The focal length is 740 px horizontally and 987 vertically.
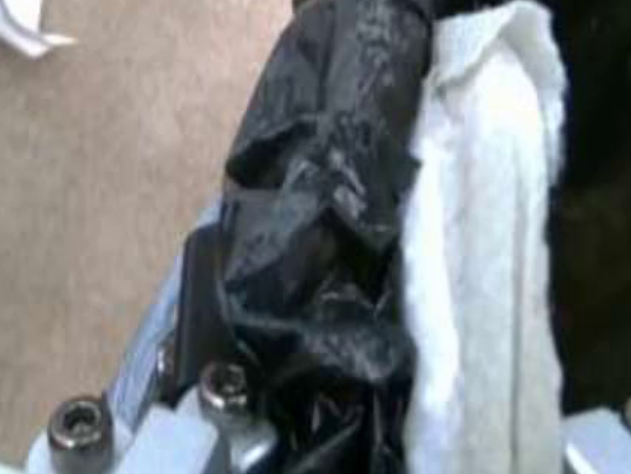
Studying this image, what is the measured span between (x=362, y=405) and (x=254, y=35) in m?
0.799

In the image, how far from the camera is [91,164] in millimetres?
693

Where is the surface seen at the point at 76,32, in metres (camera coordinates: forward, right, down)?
(0.774, -0.258, -0.165)

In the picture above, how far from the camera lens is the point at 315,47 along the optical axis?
116 millimetres

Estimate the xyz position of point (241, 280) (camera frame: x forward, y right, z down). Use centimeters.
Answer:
(9.8, -1.0, 0.4)

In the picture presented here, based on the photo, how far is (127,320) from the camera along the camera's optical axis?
2.037 ft

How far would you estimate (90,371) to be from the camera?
58.6cm

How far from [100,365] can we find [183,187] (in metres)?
0.177

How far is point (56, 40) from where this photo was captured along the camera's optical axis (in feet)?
2.414

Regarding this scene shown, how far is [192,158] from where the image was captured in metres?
0.738

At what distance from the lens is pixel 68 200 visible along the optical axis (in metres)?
0.662

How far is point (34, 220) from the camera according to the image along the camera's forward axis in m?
0.639

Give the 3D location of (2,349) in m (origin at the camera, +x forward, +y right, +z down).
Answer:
(0.570, -0.250, 0.067)

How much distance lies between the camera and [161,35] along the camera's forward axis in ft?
2.673

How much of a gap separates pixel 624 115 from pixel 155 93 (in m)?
0.622
